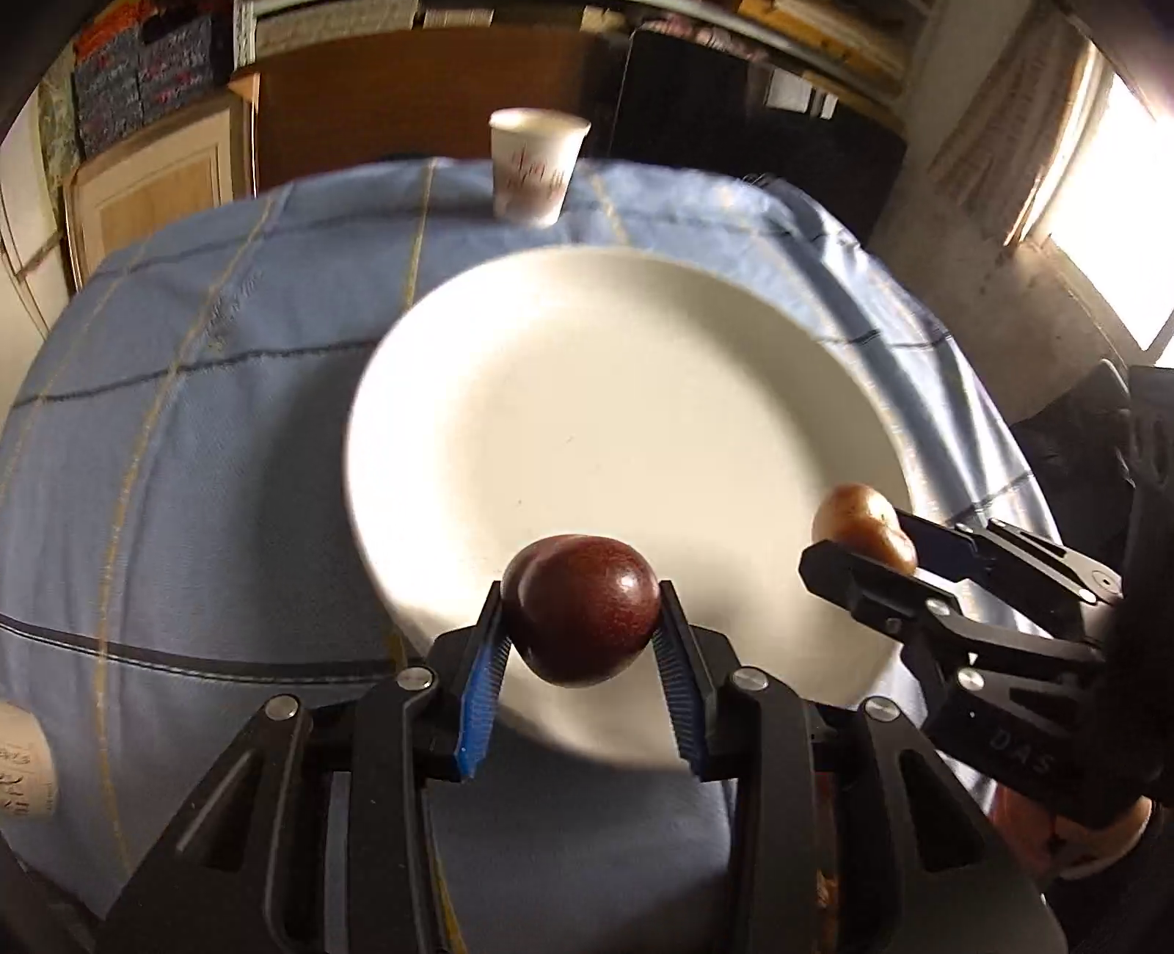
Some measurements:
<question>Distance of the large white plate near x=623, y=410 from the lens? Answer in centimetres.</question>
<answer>21.4 centimetres</answer>
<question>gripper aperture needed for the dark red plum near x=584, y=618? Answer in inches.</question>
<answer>1.4 inches</answer>
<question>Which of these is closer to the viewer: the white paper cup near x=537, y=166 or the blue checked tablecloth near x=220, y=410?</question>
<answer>the blue checked tablecloth</answer>
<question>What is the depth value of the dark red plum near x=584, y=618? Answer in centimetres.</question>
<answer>9.4 centimetres</answer>
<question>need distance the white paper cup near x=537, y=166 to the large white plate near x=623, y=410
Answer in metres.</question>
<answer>0.199 metres</answer>
